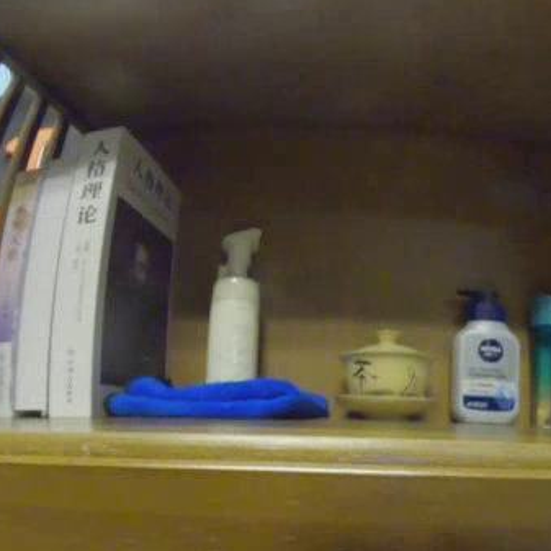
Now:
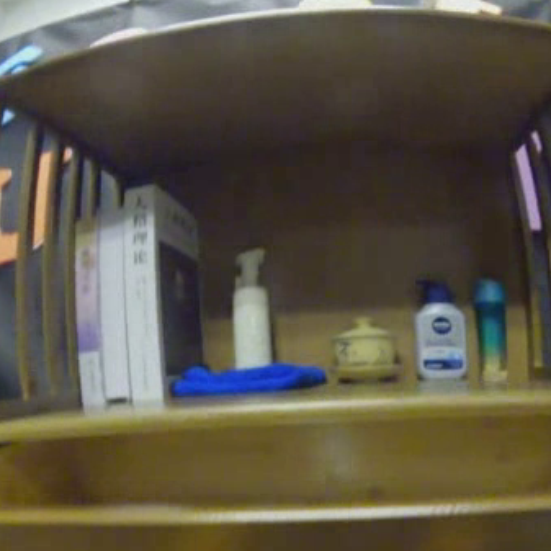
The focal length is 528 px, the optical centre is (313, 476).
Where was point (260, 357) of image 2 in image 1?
[241, 370]
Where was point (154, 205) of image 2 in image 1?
[119, 152]
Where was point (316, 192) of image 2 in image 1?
[338, 168]
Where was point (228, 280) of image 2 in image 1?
[209, 269]
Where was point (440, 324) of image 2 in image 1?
[488, 348]
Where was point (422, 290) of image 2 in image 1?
[466, 303]
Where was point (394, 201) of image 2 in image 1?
[437, 189]
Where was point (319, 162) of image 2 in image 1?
[346, 135]
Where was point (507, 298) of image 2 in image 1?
out of view
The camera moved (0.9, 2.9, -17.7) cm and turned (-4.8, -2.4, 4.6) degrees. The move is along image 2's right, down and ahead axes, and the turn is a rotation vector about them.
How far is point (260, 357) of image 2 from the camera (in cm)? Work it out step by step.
Same point in image 1: (241, 370)
Lens distortion: too large to triangulate
Estimated depth ≈ 60.7 cm
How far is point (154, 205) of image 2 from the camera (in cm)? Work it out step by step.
Same point in image 1: (119, 152)
Lens distortion: too large to triangulate
Estimated depth ≈ 46.0 cm
